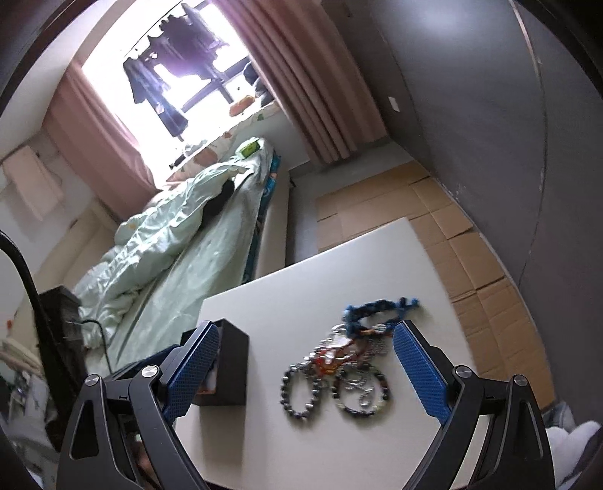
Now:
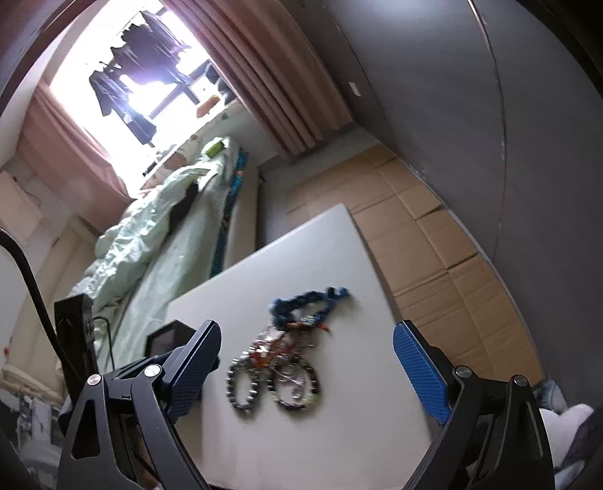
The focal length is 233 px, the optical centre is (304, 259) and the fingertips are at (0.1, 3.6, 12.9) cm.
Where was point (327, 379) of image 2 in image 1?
[399, 388]
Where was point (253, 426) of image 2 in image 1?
[311, 433]
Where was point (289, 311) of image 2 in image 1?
[358, 318]
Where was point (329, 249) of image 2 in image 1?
[395, 260]
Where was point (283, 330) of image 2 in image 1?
[352, 337]
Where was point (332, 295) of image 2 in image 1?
[403, 305]
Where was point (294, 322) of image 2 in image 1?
[367, 329]
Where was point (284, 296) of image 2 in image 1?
[356, 303]
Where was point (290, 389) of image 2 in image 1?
[357, 396]
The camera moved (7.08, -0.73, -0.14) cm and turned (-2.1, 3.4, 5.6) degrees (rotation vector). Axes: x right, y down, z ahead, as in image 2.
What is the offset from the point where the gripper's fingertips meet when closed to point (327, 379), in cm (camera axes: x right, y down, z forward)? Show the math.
Same point in image 1: (399, 388)
Lens distortion: too large to triangulate
Estimated depth ~ 20.4 cm
Right of the camera ~ 2.3 cm
Down from the camera ~ 11.7 cm
Offset = (right, down, depth) - fingertips = (2.3, 11.7, 20.4) - (0.1, 3.6, 12.9) = (2.2, 8.1, 7.5) cm
Between the fingers? no
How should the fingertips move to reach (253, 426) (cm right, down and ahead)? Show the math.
Same point in image 1: (311, 433)
Lens distortion: too large to triangulate
Estimated depth ~ 20.7 cm
Right of the camera ~ -5.7 cm
Down from the camera ~ 18.8 cm
Offset = (right, down, depth) - fingertips = (-5.7, 18.8, 20.7) - (0.1, 3.6, 12.9) = (-5.8, 15.2, 7.8) cm
Between the fingers? no
